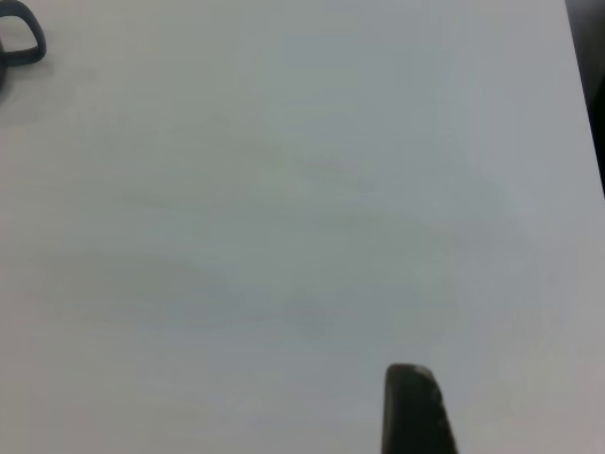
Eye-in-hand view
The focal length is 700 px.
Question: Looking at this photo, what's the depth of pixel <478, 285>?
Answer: About 20.7 in.

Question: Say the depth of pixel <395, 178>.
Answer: About 22.3 in.

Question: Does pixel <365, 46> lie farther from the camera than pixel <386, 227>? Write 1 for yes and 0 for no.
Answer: 1

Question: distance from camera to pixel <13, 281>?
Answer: About 19.3 in.

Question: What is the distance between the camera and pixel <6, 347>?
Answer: About 18.3 in.

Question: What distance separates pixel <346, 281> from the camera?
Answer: About 20.3 in.

